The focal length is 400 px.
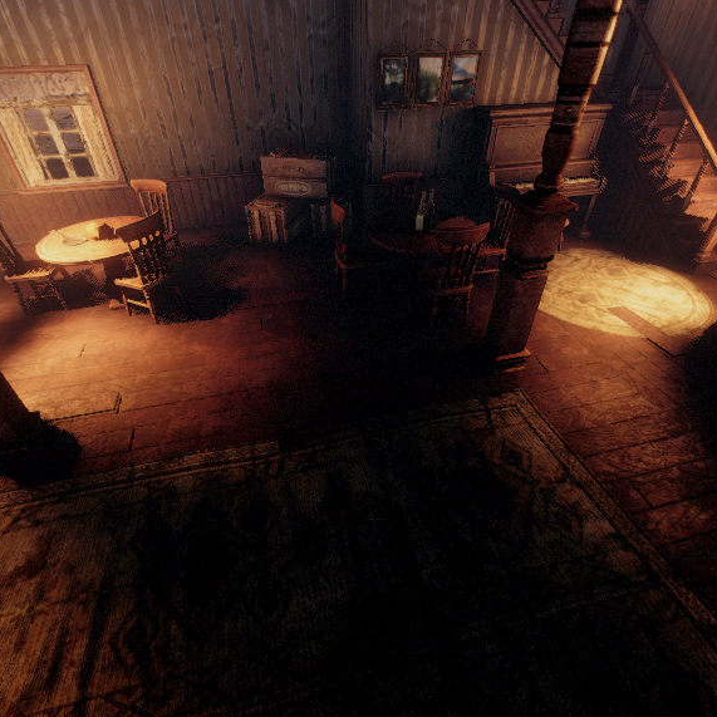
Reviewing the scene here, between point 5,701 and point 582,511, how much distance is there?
140 inches

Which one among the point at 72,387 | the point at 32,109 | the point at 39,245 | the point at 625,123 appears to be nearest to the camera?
the point at 72,387

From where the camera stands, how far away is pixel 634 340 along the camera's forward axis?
4.53 meters

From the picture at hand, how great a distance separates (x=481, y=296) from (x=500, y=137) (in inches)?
101

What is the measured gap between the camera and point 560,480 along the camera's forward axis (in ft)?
10.2

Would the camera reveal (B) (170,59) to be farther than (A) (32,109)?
No

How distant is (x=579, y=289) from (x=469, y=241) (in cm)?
230

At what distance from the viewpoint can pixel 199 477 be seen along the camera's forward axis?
3.09 meters

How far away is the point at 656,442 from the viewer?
135 inches

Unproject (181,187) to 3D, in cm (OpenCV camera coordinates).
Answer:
(-307, -295, 678)

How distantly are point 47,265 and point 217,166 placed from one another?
3.22 m

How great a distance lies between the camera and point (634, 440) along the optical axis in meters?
3.45

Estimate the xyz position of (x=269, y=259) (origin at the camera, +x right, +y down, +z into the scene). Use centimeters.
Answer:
(-139, -155, 616)

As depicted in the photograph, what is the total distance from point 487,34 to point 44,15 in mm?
5989

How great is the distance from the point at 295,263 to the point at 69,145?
16734 mm

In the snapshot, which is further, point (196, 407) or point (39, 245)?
point (39, 245)

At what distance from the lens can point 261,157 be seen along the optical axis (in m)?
6.18

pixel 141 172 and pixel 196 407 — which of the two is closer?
pixel 196 407

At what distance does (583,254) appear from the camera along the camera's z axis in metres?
6.22

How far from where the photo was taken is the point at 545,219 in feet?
10.3

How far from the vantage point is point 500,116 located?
568 centimetres

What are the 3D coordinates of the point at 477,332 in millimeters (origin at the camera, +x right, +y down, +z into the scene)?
(1363, -310, 4655)

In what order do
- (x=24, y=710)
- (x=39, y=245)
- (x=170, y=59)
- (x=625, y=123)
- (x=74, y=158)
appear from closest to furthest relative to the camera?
(x=24, y=710) → (x=39, y=245) → (x=170, y=59) → (x=625, y=123) → (x=74, y=158)
